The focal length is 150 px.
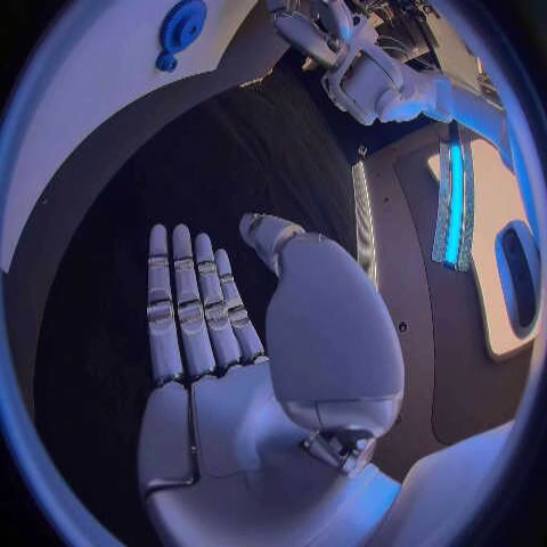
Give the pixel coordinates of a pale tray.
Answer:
[501,262]

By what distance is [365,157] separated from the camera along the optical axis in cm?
221.3

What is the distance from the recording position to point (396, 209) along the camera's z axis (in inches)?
61.23

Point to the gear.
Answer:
[181, 23]
